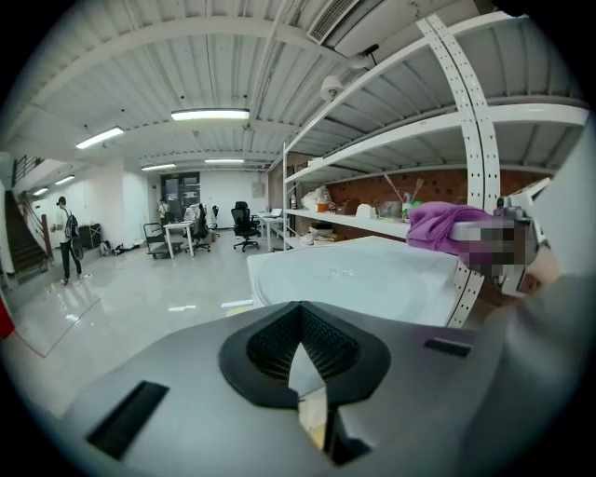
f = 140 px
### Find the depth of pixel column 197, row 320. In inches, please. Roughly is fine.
about 48 in

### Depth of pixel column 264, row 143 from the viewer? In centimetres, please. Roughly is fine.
about 366 cm

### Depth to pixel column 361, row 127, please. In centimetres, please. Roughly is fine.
about 108 cm

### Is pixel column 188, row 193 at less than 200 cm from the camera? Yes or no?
no

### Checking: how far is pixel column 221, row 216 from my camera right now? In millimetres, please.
about 5321 mm

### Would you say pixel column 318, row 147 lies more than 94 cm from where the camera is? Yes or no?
yes

